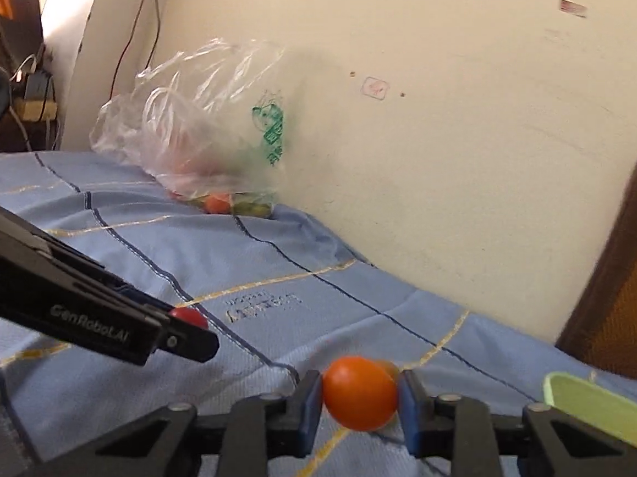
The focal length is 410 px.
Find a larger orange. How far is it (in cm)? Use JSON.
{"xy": [360, 390], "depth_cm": 13.5}
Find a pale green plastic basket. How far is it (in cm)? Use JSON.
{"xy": [625, 420], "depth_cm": 26.5}
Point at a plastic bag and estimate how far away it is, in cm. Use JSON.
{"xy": [201, 120], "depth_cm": 41.7}
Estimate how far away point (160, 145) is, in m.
0.415
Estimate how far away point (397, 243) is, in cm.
49.4
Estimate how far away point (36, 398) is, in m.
0.159
